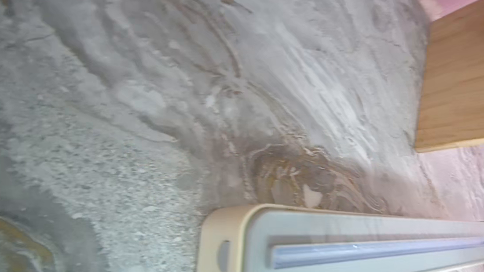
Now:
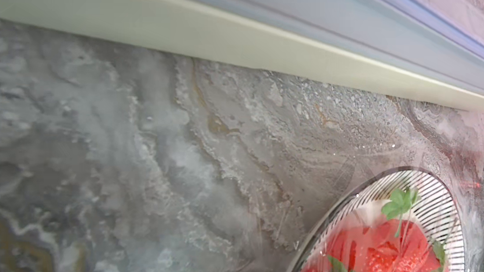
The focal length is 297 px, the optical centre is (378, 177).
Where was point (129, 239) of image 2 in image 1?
out of view
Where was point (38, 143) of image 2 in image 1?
out of view
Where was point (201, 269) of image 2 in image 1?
out of view
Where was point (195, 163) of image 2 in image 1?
out of view
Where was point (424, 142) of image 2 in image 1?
out of view
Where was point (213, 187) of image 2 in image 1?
out of view
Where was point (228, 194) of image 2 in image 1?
out of view
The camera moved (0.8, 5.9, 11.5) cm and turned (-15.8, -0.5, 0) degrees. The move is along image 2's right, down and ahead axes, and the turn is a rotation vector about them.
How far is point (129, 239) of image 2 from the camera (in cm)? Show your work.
In image 1: out of view, so can't triangulate
Estimated depth ≈ 11.5 cm
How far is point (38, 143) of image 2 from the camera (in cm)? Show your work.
In image 1: out of view, so can't triangulate
Estimated depth ≈ 9.5 cm
